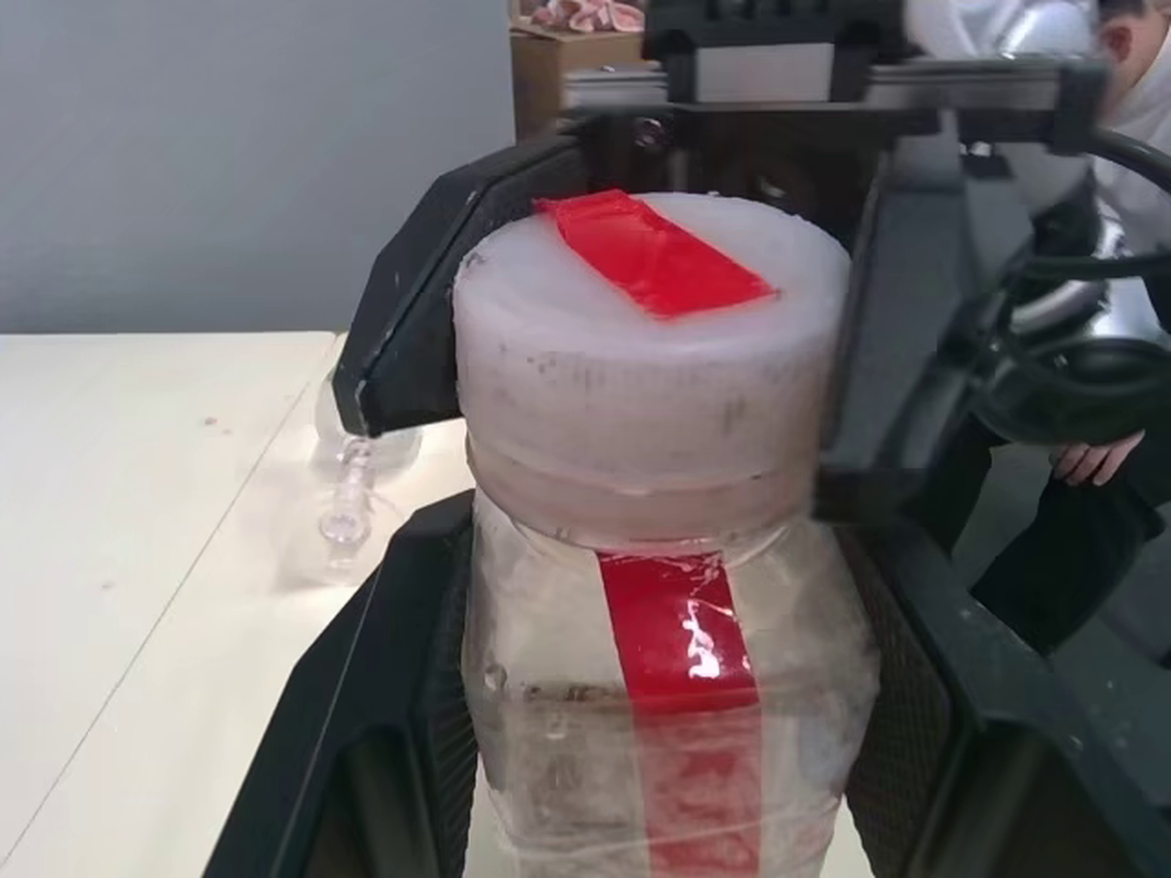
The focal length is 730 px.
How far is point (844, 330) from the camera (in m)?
0.061
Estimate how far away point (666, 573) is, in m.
0.069
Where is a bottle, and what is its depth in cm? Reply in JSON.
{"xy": [672, 657], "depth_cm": 6.4}
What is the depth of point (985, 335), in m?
0.070
